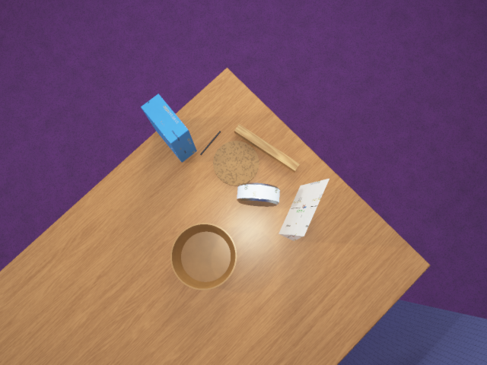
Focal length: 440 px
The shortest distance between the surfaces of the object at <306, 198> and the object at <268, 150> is 3 cm.
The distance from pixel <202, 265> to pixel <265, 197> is 20 cm.
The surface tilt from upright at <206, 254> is 90°.
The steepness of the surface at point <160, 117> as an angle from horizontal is 0°.
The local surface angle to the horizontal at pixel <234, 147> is 0°.
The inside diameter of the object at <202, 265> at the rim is 12 cm.
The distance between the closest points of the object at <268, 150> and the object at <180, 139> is 9 cm.
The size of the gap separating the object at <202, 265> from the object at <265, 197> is 6 cm.
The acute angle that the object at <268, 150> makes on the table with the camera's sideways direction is 34°.
